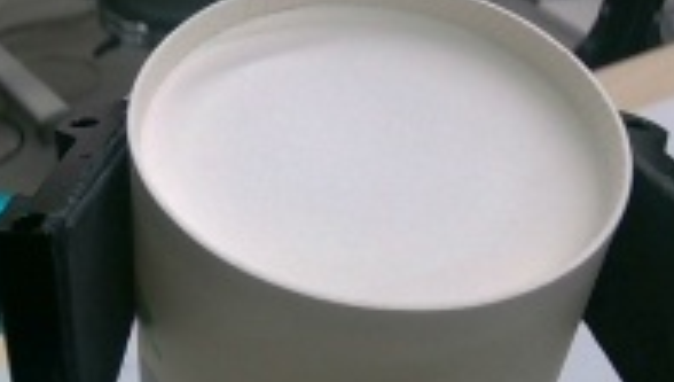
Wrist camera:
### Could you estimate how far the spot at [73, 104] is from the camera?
Roughly 1.63 metres.

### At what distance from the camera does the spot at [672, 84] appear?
0.66 metres, roughly.

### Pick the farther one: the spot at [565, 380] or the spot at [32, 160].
The spot at [32, 160].

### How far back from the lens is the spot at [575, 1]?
Depth: 2.31 metres.

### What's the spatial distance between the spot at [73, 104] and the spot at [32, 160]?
It comes to 0.21 metres.

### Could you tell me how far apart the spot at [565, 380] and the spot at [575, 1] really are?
They're about 2.13 metres apart.

